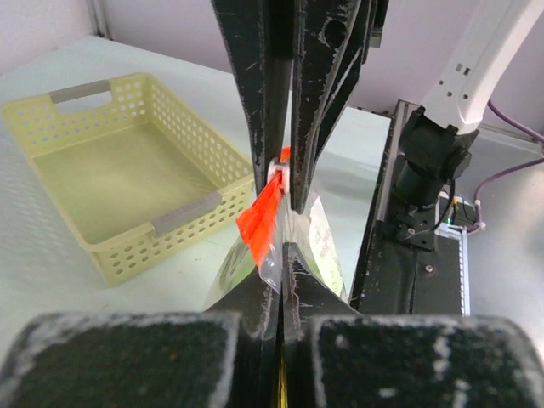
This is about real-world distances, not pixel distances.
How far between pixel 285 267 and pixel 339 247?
37.3 cm

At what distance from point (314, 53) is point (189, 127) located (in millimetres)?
437

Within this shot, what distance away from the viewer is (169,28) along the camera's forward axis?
32.72 inches

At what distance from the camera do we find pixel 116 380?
3.1 centimetres

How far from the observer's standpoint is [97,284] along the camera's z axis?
0.41 meters

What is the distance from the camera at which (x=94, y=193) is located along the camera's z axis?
19.59 inches

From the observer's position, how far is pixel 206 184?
0.53 metres

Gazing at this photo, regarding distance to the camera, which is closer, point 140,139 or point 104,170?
point 104,170

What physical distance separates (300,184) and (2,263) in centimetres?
41.0

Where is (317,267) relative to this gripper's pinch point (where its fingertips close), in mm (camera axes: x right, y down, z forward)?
(17, 11, 27)

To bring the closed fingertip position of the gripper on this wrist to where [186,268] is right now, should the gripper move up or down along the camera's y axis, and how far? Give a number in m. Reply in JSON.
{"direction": "down", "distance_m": 0.056}

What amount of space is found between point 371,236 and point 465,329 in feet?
1.55

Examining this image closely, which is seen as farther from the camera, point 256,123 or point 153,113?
point 153,113

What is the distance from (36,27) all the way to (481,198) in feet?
2.91

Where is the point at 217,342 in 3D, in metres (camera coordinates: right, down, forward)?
(-0.005, 0.013, 0.034)

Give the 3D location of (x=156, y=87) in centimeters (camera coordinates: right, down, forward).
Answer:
(-17.8, -18.0, 57.3)

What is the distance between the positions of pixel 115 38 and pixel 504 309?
969 millimetres

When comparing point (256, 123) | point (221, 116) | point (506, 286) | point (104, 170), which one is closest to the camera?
point (256, 123)

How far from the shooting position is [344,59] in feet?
0.51

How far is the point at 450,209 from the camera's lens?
53.3cm

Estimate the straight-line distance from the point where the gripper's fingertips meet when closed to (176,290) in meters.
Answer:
0.29

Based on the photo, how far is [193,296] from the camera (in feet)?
1.33

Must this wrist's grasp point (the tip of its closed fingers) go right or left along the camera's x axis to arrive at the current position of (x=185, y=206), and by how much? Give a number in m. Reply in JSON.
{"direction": "left", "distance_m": 0.095}

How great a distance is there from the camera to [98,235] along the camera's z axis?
0.45 metres

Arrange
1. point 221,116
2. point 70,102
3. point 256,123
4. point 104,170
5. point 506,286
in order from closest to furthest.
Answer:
point 256,123, point 506,286, point 104,170, point 70,102, point 221,116

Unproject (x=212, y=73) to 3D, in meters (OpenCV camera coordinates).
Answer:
(-0.126, -0.274, 0.773)
